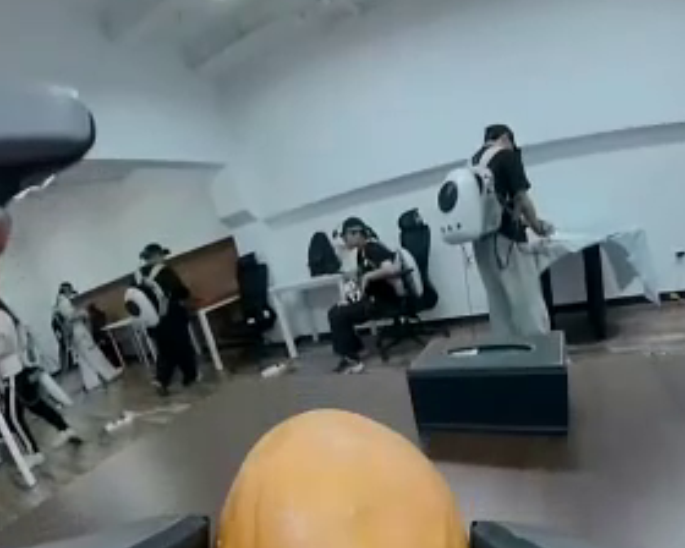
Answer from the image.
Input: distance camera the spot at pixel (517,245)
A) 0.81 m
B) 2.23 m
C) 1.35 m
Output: B
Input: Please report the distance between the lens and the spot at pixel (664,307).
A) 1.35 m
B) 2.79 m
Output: B
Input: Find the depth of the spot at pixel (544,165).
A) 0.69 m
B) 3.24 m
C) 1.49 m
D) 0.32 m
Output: B
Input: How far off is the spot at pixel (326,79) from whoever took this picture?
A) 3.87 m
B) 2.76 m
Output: A
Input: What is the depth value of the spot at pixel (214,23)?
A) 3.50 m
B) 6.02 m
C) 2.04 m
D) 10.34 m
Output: A
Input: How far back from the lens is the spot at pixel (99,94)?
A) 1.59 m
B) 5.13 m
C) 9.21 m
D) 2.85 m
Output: D
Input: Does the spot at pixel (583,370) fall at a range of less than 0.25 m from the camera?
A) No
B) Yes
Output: A
